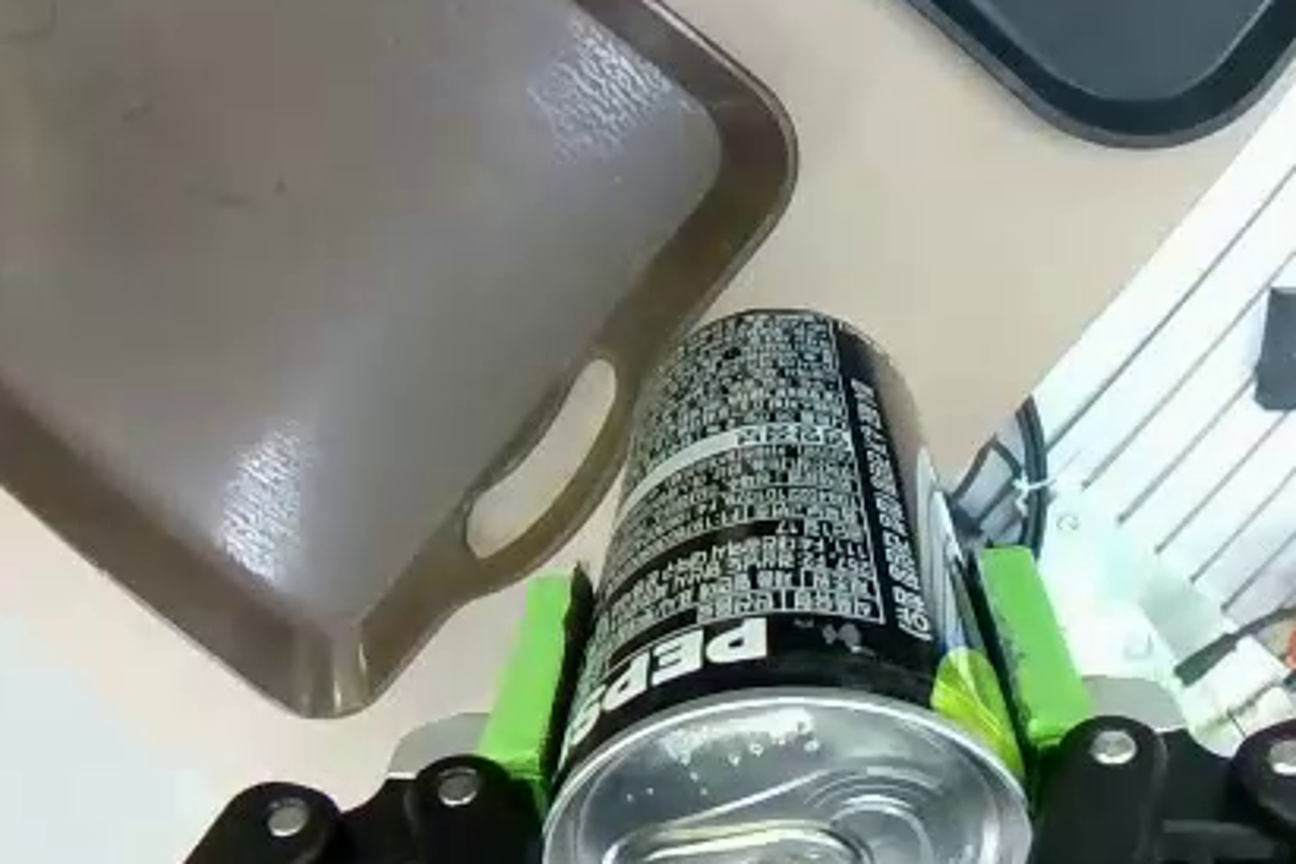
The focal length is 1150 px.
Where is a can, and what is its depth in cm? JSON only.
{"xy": [786, 783], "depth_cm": 10.0}
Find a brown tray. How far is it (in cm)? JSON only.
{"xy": [241, 184], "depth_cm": 35.8}
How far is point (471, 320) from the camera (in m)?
0.37
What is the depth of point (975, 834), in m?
0.10
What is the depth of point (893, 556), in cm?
12.6
